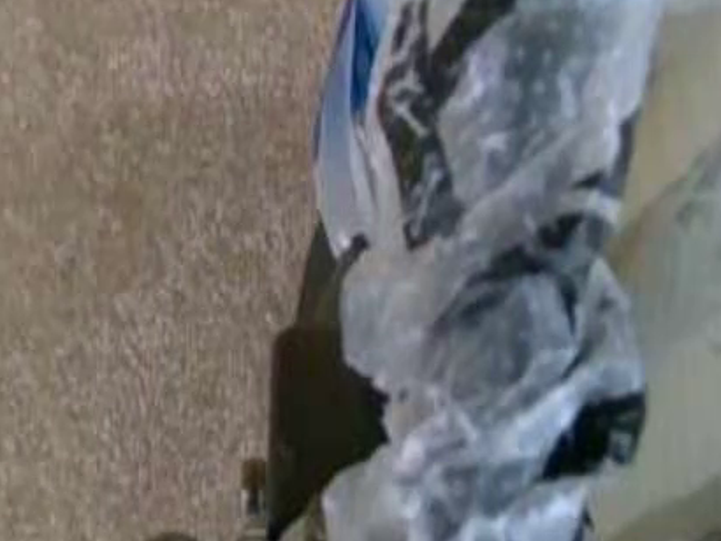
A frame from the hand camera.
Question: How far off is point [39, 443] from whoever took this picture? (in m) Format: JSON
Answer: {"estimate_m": 0.281}

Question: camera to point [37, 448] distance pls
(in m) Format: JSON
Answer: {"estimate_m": 0.280}

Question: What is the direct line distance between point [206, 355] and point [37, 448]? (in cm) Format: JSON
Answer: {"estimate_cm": 6.2}

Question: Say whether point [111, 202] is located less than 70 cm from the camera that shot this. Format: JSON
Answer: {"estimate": true}

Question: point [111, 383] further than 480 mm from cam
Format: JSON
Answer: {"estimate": false}

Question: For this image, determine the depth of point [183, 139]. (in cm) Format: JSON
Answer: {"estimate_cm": 31.0}

